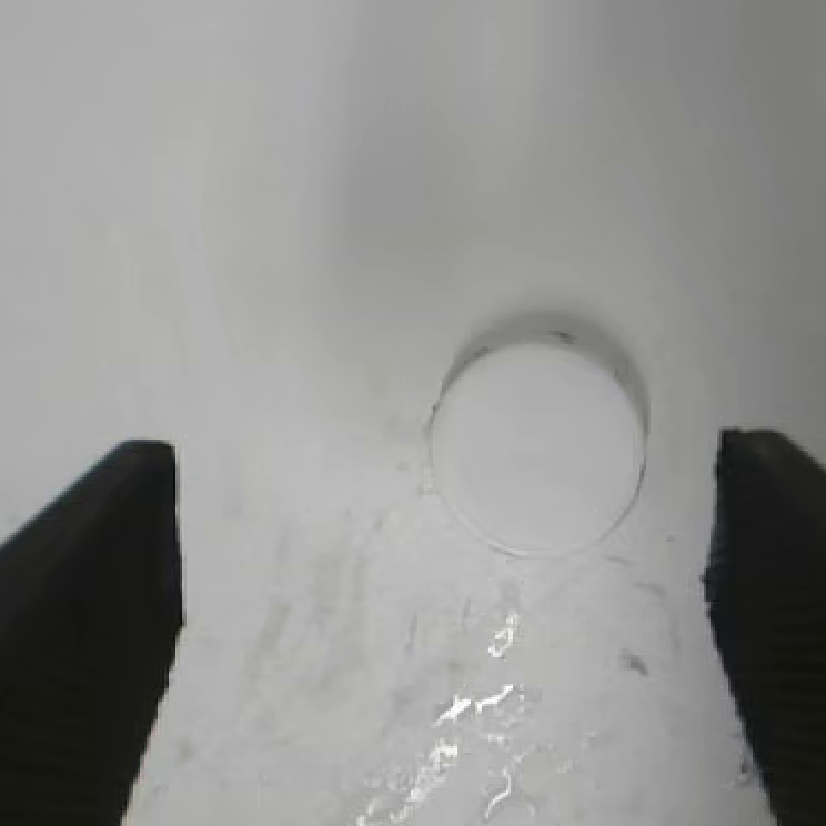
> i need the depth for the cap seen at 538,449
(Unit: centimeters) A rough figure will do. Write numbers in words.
Twenty centimetres.
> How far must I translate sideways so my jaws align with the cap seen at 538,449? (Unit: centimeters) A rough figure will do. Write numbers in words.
Right: two centimetres.
